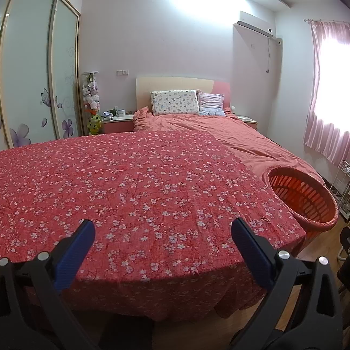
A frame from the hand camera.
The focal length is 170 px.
[INFO] point (110, 165)-point (240, 79) closer to camera: Point (110, 165)
[INFO] point (157, 180)-point (177, 263) closer to camera: Point (177, 263)
[INFO] point (85, 204)-the red cloth at pixel (124, 188) closer to camera: Point (85, 204)
[INFO] point (99, 154)-point (87, 55) closer to camera: Point (99, 154)
